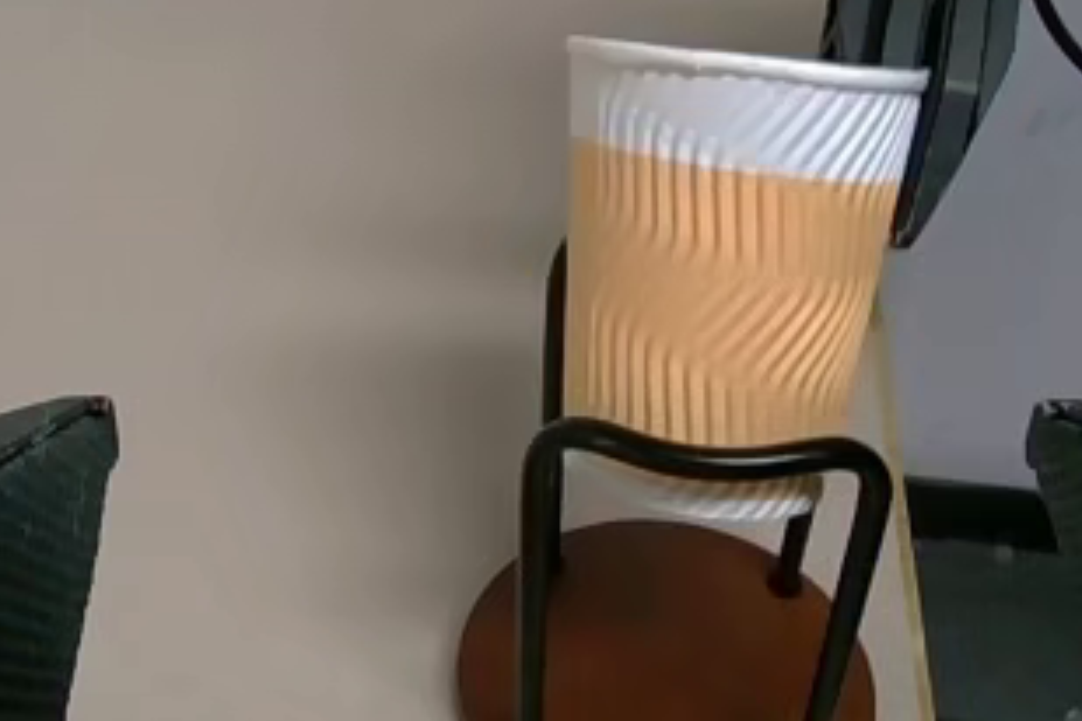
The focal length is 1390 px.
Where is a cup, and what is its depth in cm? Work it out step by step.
Position in the image: (737, 176)
Opposite edges: (570, 234), (880, 266)
Span in the image = sqrt((880 - 570)^2 + (266 - 234)^2) = 312 px
Real span: about 5.9 cm
Distance = focal length * real span / span in the image = 1390 * 5.9 / 312 = 26.3 cm
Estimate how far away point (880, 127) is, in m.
0.24
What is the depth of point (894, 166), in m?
0.25
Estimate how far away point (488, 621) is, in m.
0.36
